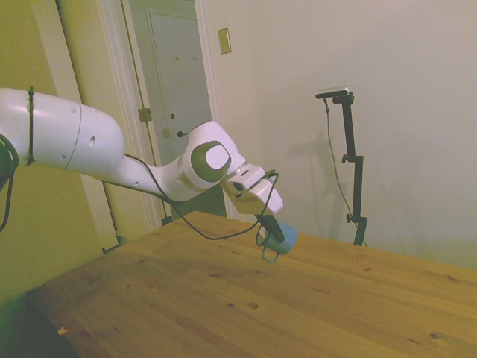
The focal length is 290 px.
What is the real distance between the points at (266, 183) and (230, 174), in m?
0.09
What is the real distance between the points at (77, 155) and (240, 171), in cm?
34.5
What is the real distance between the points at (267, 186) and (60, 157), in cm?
39.4
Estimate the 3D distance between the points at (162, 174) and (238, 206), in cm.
22.8
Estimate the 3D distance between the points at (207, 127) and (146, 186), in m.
0.19
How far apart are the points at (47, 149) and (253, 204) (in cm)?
43.3
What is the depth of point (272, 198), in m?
0.64
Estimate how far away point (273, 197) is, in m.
0.65
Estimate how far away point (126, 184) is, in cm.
59.5
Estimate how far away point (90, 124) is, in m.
0.44
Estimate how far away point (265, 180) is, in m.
0.66
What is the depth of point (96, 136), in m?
0.45
